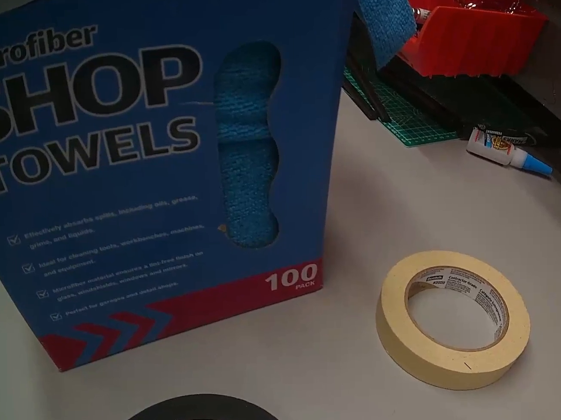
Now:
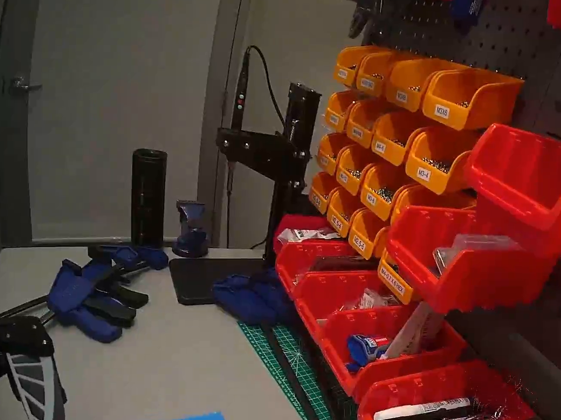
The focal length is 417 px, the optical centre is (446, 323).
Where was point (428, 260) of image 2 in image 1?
out of view
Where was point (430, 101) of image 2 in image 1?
out of view
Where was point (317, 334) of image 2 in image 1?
out of view
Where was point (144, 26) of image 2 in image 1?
out of view
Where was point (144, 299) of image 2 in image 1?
out of view
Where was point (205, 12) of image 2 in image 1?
out of view
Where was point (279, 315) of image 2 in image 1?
hidden
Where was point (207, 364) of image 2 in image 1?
hidden
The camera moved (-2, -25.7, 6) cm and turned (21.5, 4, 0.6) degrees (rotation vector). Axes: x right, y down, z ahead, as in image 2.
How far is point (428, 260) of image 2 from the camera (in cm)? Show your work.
In image 1: out of view, so can't triangulate
Depth by eye ~ 45.4 cm
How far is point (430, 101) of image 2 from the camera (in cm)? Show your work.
In image 1: out of view, so can't triangulate
Depth by eye ~ 48.7 cm
